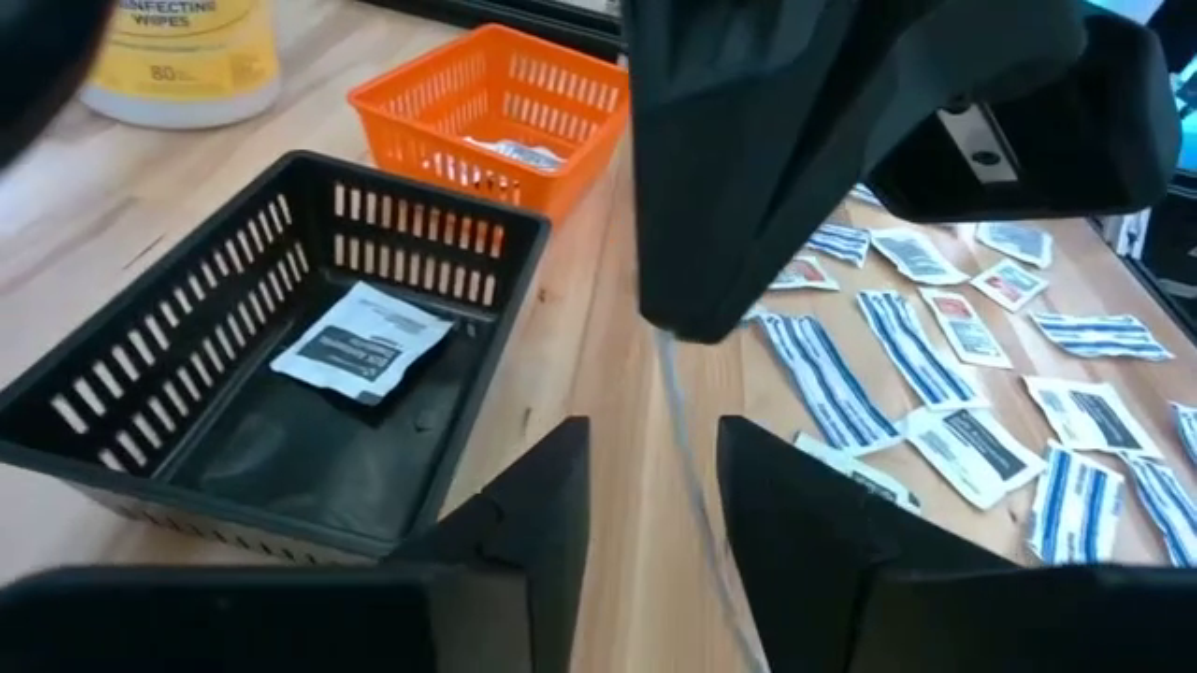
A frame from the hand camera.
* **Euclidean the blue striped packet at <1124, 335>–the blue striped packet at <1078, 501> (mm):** 181
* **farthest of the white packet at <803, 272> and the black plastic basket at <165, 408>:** white packet
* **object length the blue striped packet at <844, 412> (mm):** 87
